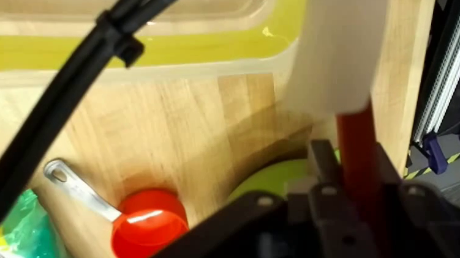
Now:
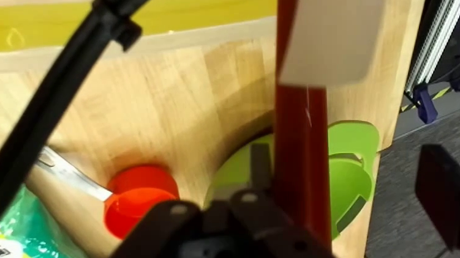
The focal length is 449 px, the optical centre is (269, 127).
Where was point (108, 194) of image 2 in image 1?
[118, 214]
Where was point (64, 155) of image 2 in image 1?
[77, 172]
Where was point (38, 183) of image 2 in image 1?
[49, 200]
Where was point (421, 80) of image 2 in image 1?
[429, 131]
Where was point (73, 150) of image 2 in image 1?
[86, 168]
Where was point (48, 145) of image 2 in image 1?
[61, 157]
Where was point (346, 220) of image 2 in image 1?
hidden
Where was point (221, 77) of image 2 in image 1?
[233, 101]
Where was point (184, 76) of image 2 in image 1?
[197, 97]
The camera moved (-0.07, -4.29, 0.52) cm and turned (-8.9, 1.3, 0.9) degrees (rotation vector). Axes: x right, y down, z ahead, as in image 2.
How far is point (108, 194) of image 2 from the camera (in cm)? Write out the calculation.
Same point in image 1: (118, 214)
Lens distortion: small
Corrected for the turn = (118, 214) rotated by (8.9, -1.3, -0.9) degrees = (110, 146)
Parallax in y = 146 - 194 = -48 px
Pixels from centre = 146 - 127 = 19 px
Depth = (focal length * move down - pixels from centre * move ahead) / parallax = (449 * (-4.29) - 19 * 0.52) / (-48) = (-1926.21 - 9.88) / (-48) = -1936.09 / (-48) = 40.3 cm
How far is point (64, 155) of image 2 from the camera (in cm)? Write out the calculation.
Same point in image 1: (77, 172)
Lens distortion: small
Corrected for the turn = (77, 172) rotated by (8.9, -1.3, -0.9) degrees = (66, 105)
Parallax in y = 105 - 155 = -50 px
Pixels from centre = 105 - 127 = -22 px
Depth = (focal length * move down - pixels from centre * move ahead) / parallax = (449 * (-4.29) - (-22) * 0.52) / (-50) = (-1926.21 - (-11.44)) / (-50) = -1914.77 / (-50) = 38.3 cm
